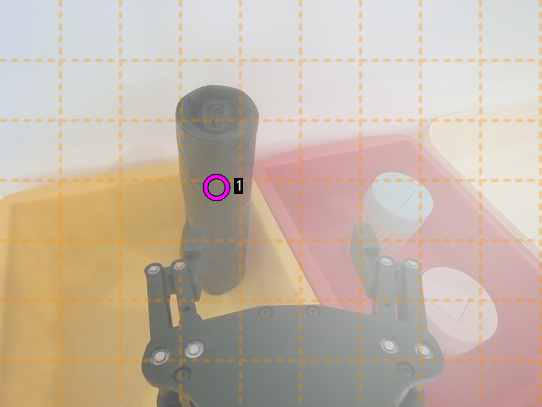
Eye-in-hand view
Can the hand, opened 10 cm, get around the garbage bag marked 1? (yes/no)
yes
